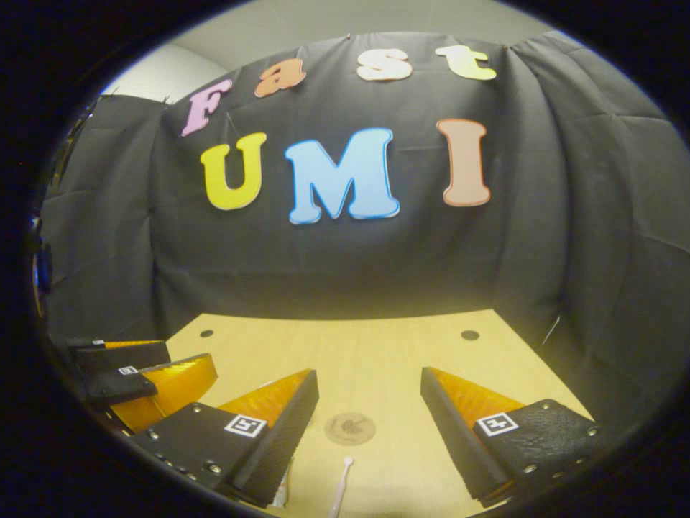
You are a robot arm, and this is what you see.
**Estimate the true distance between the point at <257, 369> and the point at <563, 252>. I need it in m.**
About 0.964 meters.

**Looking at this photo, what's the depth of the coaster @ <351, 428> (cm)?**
About 28.9 centimeters.

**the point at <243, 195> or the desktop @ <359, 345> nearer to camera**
The desktop @ <359, 345>.

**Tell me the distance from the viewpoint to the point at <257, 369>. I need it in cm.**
About 49.8 centimeters.

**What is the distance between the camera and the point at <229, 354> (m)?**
About 0.560 meters.

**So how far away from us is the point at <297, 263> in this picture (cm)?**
About 75.2 centimeters.

